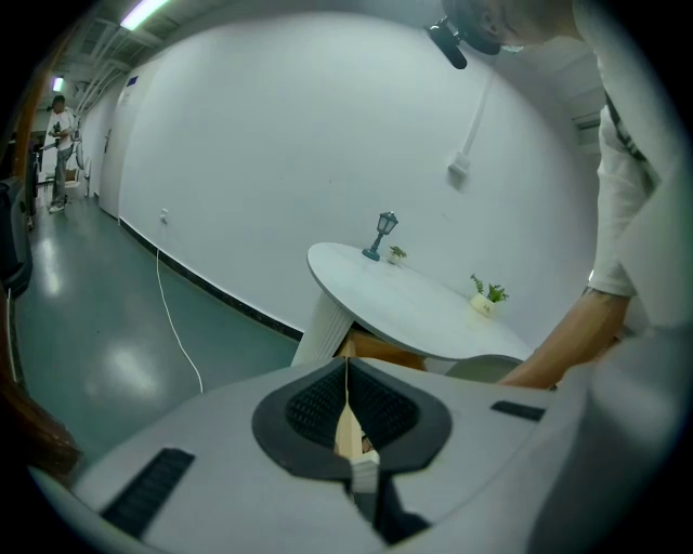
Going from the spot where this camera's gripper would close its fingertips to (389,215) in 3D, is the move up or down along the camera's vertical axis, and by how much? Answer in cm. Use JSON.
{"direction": "up", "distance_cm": 27.7}

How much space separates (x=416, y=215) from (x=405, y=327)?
0.655 meters

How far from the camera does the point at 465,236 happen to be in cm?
73.7

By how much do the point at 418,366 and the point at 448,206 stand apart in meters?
0.741

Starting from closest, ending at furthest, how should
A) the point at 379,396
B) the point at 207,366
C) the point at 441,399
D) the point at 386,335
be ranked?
the point at 441,399 < the point at 379,396 < the point at 386,335 < the point at 207,366

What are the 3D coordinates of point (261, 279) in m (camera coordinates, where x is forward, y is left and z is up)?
(0.933, 0.523, -0.019)

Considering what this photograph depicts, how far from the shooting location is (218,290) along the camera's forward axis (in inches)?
39.38

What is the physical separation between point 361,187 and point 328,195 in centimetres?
16.1

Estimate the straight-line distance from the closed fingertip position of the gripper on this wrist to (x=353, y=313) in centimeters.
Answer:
13.1

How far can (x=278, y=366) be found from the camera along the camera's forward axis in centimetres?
85.9

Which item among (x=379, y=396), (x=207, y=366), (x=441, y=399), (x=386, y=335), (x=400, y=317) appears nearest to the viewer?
(x=441, y=399)

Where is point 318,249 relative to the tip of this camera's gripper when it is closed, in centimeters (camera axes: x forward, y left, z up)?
(33.9, 8.7, 13.0)

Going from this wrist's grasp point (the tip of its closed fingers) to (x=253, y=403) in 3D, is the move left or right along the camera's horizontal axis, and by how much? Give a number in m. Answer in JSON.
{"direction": "left", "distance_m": 0.046}

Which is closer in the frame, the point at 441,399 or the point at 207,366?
the point at 441,399

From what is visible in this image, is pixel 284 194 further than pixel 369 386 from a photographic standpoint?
Yes

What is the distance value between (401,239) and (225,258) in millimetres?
1063

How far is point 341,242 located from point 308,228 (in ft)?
0.617

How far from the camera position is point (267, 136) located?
65.3cm

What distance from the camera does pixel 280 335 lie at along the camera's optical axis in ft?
3.474

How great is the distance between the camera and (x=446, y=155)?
61.6cm

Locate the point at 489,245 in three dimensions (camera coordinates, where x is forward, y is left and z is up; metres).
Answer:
(0.731, -0.797, 0.176)

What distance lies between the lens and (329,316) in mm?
397

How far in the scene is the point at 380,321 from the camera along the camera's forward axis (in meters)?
0.247

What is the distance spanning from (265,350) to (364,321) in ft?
3.108

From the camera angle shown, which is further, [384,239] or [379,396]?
[384,239]

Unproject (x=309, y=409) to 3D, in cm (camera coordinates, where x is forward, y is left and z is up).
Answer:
(6.6, 1.9, -6.5)

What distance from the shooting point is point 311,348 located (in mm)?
455
